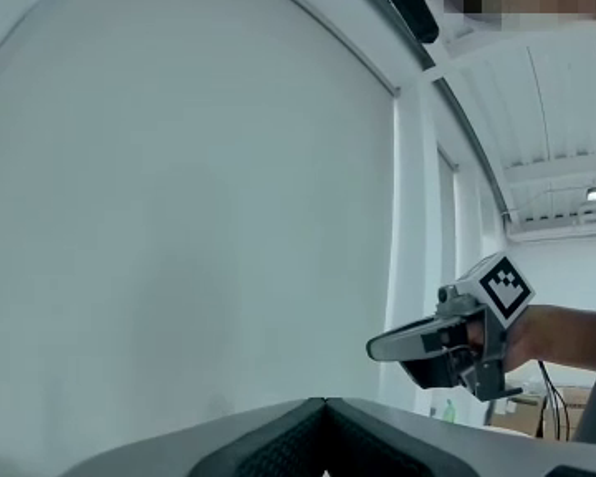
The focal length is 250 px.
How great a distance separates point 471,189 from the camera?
1.876 metres

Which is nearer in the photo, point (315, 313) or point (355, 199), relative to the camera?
point (315, 313)

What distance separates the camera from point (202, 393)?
20.83 inches

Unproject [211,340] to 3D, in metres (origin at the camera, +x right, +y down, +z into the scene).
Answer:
(-0.219, 0.247, 0.571)

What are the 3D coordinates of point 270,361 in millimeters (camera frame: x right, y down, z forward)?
(-83, 354, 664)

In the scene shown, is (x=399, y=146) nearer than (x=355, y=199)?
No

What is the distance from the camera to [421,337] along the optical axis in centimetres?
21.3

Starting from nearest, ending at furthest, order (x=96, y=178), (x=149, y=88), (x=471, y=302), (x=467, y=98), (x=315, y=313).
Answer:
(x=471, y=302)
(x=96, y=178)
(x=149, y=88)
(x=315, y=313)
(x=467, y=98)

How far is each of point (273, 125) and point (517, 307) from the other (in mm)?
805

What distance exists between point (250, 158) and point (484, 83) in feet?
6.253

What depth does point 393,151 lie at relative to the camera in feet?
4.240

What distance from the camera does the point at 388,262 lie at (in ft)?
3.679

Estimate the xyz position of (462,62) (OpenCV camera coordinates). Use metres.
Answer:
(0.953, -1.105, 1.200)

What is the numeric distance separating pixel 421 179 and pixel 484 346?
110.9 centimetres

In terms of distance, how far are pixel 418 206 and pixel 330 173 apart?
486 millimetres

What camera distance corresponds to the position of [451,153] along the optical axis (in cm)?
188.7

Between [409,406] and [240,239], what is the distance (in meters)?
0.969

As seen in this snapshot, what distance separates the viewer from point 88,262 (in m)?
0.436

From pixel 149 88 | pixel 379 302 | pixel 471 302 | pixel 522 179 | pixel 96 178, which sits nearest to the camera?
pixel 471 302

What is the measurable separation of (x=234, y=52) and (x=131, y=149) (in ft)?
1.578

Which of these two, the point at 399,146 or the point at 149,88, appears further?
the point at 399,146

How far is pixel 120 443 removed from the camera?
38.1 cm

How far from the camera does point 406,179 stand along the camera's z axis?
3.935 ft
